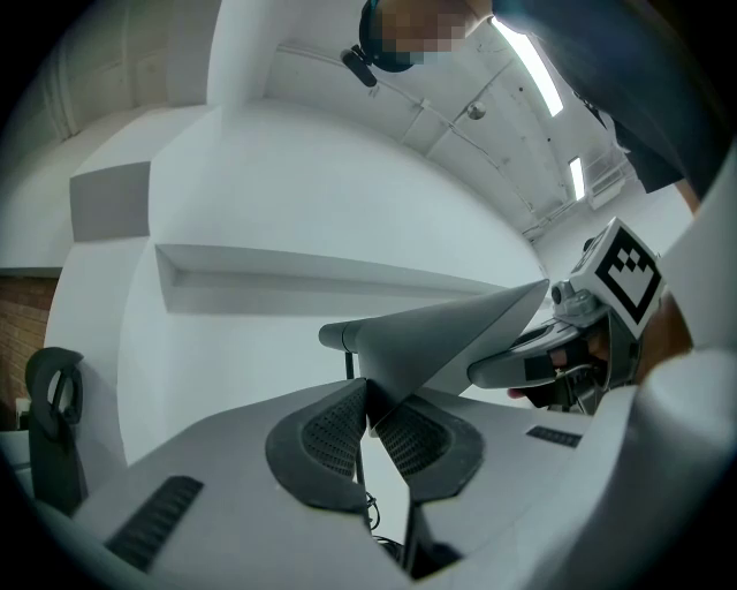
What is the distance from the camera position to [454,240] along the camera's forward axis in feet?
3.480

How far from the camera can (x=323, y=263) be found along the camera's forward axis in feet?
1.876

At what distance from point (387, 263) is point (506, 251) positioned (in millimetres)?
1926

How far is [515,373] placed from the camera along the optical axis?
0.103 meters

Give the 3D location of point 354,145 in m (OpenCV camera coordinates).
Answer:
(-0.111, -1.076, 1.029)

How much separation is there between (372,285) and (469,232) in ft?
3.505

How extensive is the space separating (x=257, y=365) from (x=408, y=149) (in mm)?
2285

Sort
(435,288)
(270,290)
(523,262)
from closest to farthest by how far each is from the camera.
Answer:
(270,290)
(435,288)
(523,262)

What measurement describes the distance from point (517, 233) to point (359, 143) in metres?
3.807

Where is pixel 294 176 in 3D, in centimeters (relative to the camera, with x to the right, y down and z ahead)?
(-32.2, -50.4, 62.7)

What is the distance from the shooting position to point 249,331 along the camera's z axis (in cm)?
48.2

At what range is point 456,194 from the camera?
162.9 cm

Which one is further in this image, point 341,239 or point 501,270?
point 501,270

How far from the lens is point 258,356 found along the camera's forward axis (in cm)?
46.6

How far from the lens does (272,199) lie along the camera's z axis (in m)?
0.531

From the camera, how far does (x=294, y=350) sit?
52.4 cm

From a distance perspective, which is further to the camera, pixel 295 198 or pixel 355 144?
pixel 355 144

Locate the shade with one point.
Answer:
(443, 334)
